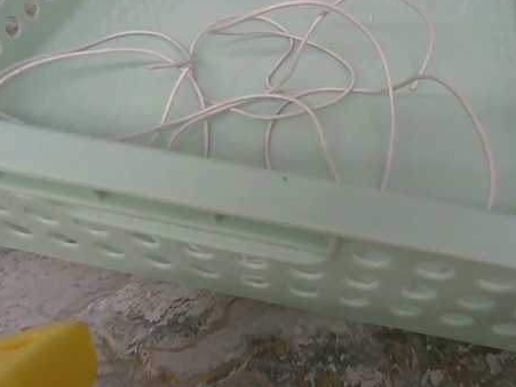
<question>Depth to the light green basket at (284,203), please. Report lengths in cm.</question>
<answer>7.9 cm.</answer>
<question>For a straight-on approach to the light green basket at (284,203), what lateral and vertical repositioning does the gripper need first (cm)?</question>
<answer>Left: 0.5 cm; up: 3.3 cm.</answer>
